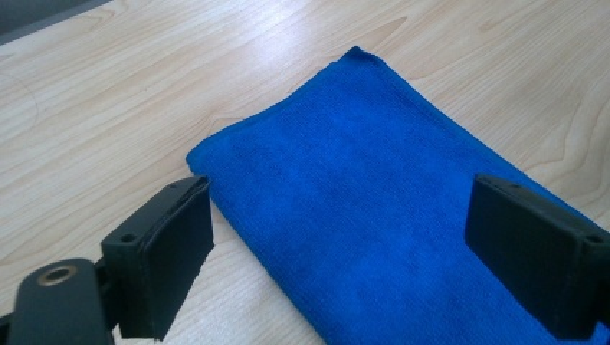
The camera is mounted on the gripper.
i need the depth for the surface at <203, 48>
Report lengths in millimeters.
249

How much farther off is the surface at <157, 43> than the surface at <410, 318>? Report lengths in millimeters.
98

At what distance from the camera does the surface at <160, 305> appear? Report lengths in millimeters.
67

does the camera sit more than 120mm from the surface at <281, 107>
yes

Say the depth of the surface at <402, 111>. Report lengths in millimeters.
216

distance from camera to the surface at <403, 104>? Report lengths in millimeters.
219

